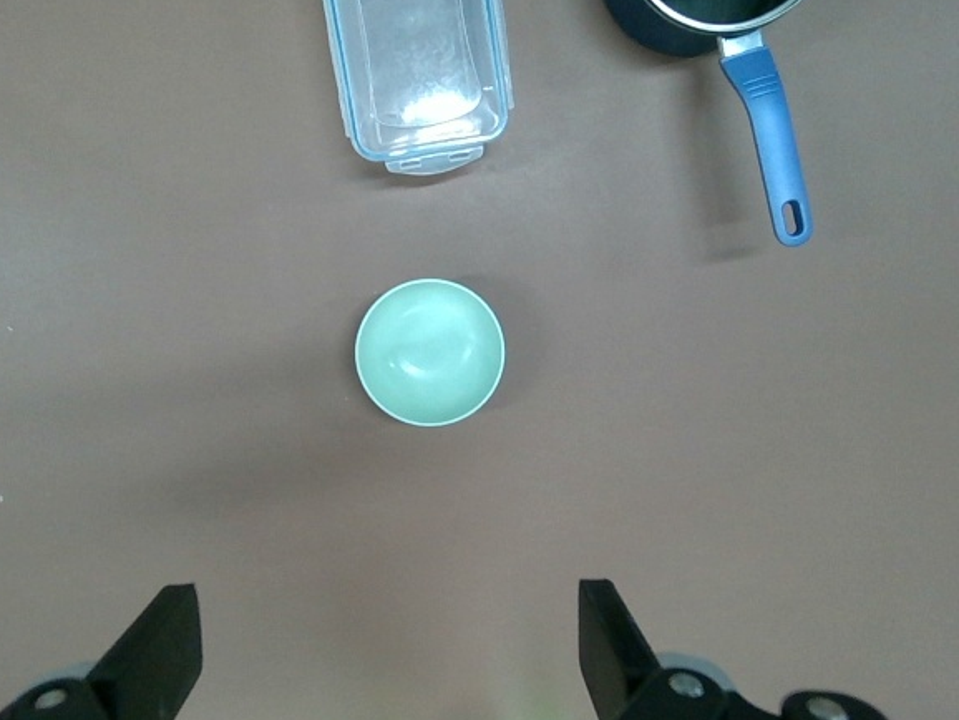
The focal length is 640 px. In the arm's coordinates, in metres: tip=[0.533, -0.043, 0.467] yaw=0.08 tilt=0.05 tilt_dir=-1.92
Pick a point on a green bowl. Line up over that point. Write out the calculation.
Green bowl: pixel (430, 347)
Where the gripper would land: (426, 345)
Gap right in the image ≈ 0.004 m
Gap up in the image ≈ -0.002 m
Image right, in the arm's axes = (cos(yaw), sin(yaw)) = (cos(0.08), sin(0.08)) = (0.997, 0.080)
Image up, in the arm's axes = (-sin(yaw), cos(yaw)) = (-0.080, 0.997)
Move = gap right × image right + gap up × image up = 0.004 × (0.997, 0.080) + (-0.002) × (-0.080, 0.997) = (0.004, -0.002) m
Goal = tip + move = (0.533, -0.043) + (0.004, -0.002) = (0.537, -0.045) m
Distance to move = √(0.004² + (-0.002)²) = 0.004 m
Lined up before the move (within 0.02 m)? 0.004 < 0.02, so yes
